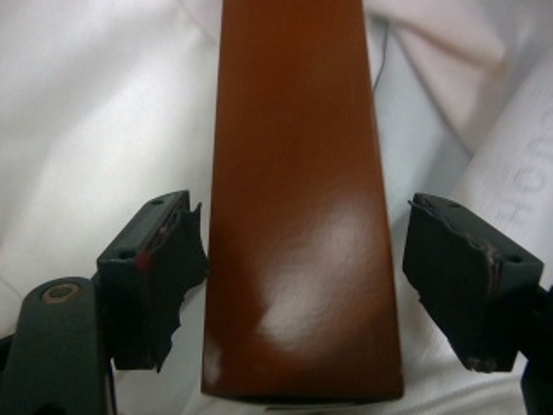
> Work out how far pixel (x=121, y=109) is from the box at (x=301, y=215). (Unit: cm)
approx. 12.3 centimetres
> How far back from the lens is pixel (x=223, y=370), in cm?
approx. 9.4 centimetres
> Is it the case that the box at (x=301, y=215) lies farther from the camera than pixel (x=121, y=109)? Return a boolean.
false
